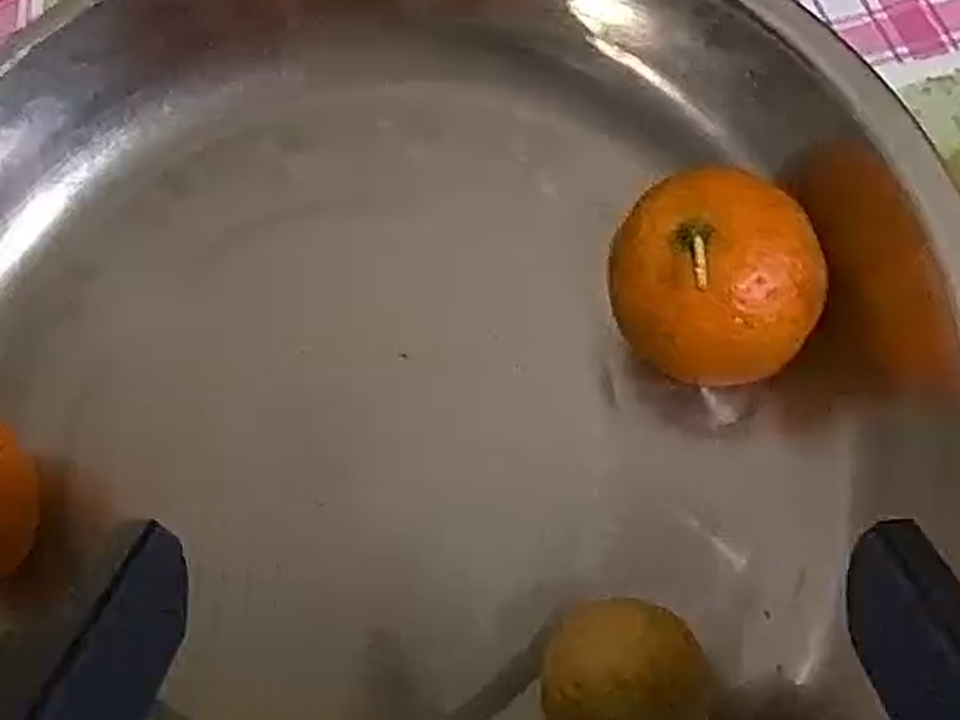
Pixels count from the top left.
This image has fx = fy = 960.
How much jaw opening does the small orange fruit near (717,268) require?
Options: 21 mm | 35 mm
35 mm
What depth does the camera see the small orange fruit near (717,268) at?
Options: 145 mm | 78 mm
145 mm
